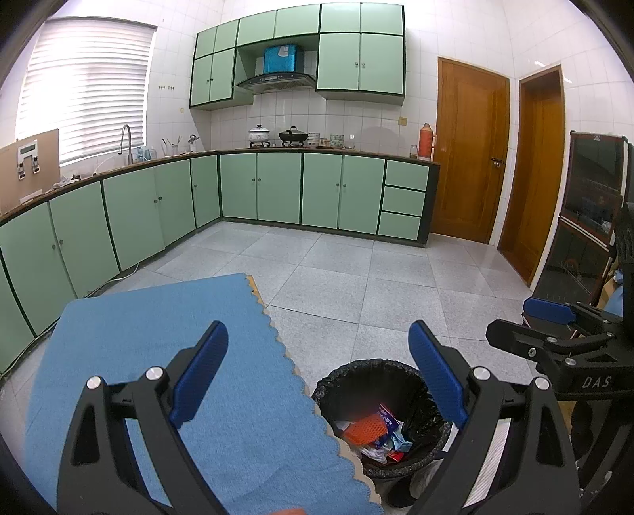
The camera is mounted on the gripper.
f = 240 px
Question: depth from camera for the surface at <329, 413>
Answer: 0.55 m

Question: Please determine how far apart the surface at <243, 73> and the surface at <149, 218> are.
Answer: 1.89 m

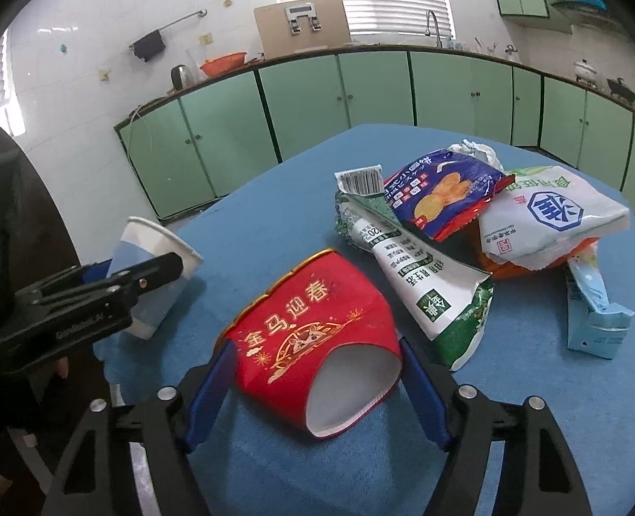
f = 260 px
Question: depth from camera for the surface at <112, 353>
Answer: 0.17 m

Question: Please determine how far apart the surface at <192, 71> and the surface at <252, 471> are.
Answer: 1.95 m

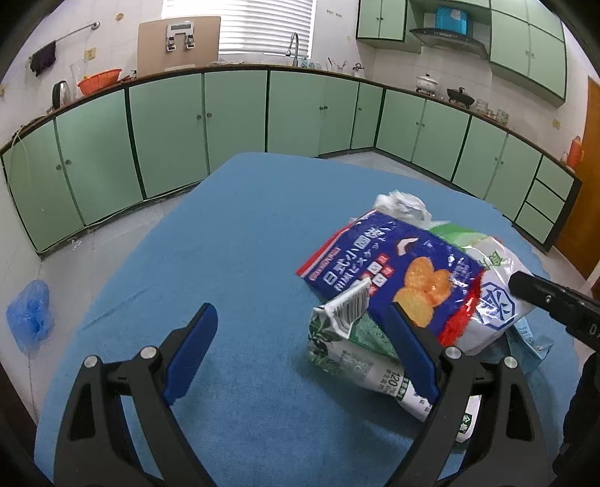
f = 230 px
Question: depth from camera for the surface at <221, 293>
Answer: 0.18 m

Question: Please determine how far apart the surface at <369, 141> and the surface at <221, 293> are.
Answer: 2.46 m

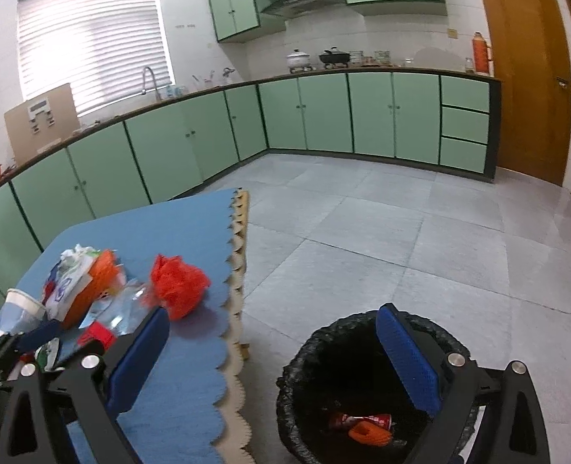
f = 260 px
Question: depth from camera for the surface at <412, 135>
Answer: 1.68 m

Question: Please determine how far apart the surface at <340, 150> and the surface at <116, 142> are.
Answer: 1.77 m

